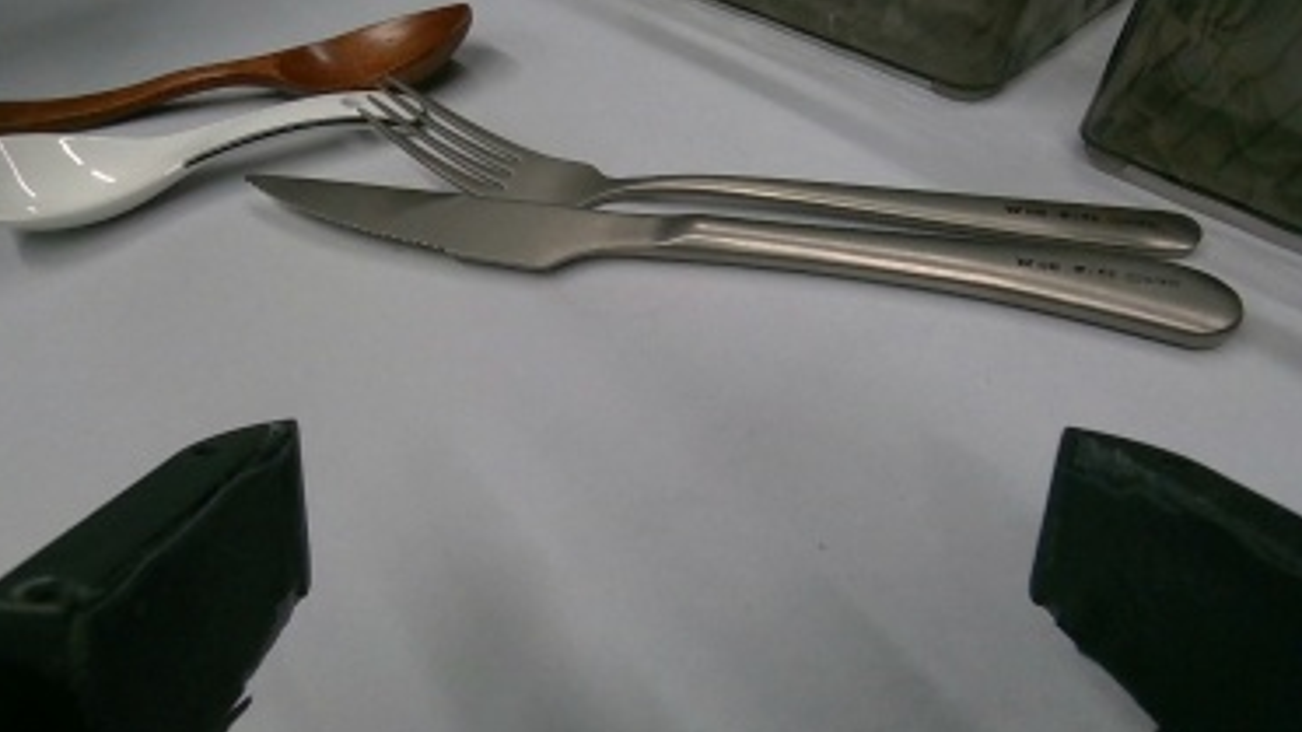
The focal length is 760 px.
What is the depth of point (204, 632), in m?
0.06
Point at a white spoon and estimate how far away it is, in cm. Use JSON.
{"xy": [36, 183], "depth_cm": 21.3}
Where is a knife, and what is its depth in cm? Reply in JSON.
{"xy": [1156, 299], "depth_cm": 14.3}
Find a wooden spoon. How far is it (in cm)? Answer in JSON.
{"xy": [397, 47], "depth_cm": 22.9}
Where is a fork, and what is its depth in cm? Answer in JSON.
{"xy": [481, 162], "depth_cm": 20.5}
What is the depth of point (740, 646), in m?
0.12
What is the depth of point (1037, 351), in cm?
14.5
